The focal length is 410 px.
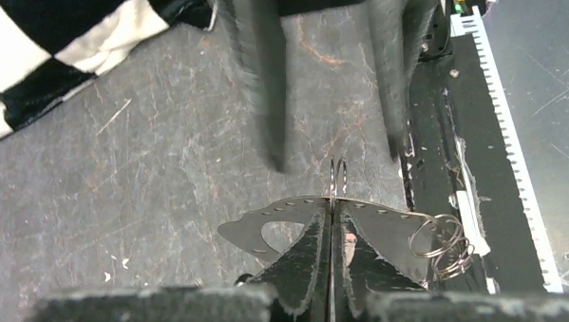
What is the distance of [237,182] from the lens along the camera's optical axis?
509mm

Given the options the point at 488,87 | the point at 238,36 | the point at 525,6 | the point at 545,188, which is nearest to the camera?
the point at 238,36

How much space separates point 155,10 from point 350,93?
1.092 ft

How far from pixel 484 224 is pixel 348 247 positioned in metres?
0.355

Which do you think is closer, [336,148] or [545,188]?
[545,188]

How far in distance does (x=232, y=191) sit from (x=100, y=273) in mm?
177

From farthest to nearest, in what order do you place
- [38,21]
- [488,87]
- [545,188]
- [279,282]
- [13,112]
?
[13,112]
[38,21]
[488,87]
[545,188]
[279,282]

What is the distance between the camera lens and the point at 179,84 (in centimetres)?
61.1

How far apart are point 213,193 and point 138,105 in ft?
0.643

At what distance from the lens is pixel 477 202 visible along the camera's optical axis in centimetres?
41.1

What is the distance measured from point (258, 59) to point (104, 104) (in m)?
0.573

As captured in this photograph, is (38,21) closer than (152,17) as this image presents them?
Yes

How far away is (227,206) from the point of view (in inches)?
19.55

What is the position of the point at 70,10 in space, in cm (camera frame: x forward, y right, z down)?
(59.0, -28.4, -20.2)

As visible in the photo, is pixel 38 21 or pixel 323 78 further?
pixel 38 21

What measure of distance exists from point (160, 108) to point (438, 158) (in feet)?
1.255

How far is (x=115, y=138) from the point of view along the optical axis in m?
0.594

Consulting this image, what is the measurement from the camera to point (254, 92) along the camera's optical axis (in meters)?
0.119

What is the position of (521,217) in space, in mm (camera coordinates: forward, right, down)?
(392, 242, 59)

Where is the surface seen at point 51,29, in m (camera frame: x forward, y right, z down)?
(0.590, -0.308, -0.175)

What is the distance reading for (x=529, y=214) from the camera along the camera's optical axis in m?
0.392

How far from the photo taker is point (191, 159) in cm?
54.3

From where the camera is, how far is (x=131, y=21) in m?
0.633
